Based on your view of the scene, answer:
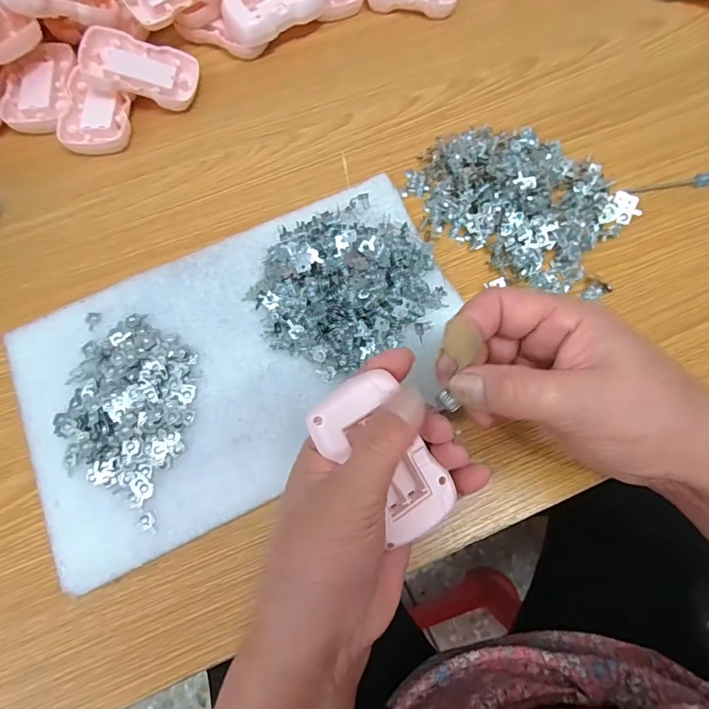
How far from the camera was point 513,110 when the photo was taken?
0.40 m

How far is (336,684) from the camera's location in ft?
0.67

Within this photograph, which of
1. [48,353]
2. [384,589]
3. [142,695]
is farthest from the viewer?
[48,353]

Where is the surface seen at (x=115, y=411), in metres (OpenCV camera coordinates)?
(-0.156, 0.037, 0.294)

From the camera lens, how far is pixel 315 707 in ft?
0.65

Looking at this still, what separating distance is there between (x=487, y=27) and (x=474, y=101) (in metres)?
0.10

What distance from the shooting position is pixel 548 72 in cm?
41.0

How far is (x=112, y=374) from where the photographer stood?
30.3cm

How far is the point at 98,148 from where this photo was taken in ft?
1.24

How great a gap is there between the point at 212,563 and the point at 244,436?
0.08m

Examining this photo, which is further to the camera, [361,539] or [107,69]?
[107,69]

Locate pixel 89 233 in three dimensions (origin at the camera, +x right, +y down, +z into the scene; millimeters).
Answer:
(-210, -96, 358)

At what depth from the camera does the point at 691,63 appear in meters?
0.42

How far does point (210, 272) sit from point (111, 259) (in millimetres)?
83

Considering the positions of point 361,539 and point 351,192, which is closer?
point 361,539

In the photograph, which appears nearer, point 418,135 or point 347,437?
point 347,437

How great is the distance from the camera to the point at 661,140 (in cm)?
39.0

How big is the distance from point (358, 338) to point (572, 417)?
14.8 cm

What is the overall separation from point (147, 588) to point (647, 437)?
0.28m

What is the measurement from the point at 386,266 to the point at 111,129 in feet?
0.88

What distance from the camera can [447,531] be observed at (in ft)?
0.93

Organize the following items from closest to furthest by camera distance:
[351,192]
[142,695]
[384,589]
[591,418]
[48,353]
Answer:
[591,418] → [384,589] → [142,695] → [48,353] → [351,192]

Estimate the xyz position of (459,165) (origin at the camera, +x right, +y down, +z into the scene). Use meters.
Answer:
(0.084, -0.152, 0.362)
